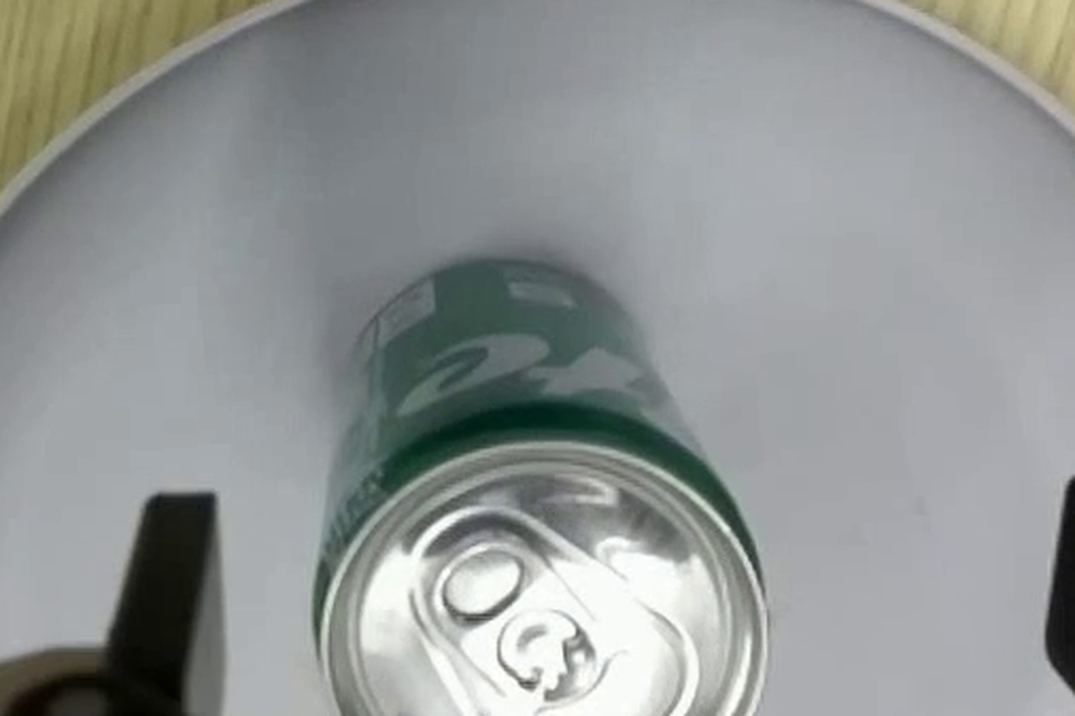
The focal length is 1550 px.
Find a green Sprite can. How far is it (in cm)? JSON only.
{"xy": [536, 566], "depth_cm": 18.6}
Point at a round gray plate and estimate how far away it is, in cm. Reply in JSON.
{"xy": [668, 115], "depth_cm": 27.2}
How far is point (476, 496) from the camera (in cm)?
18.5
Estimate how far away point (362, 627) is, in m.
0.191
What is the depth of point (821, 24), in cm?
26.4
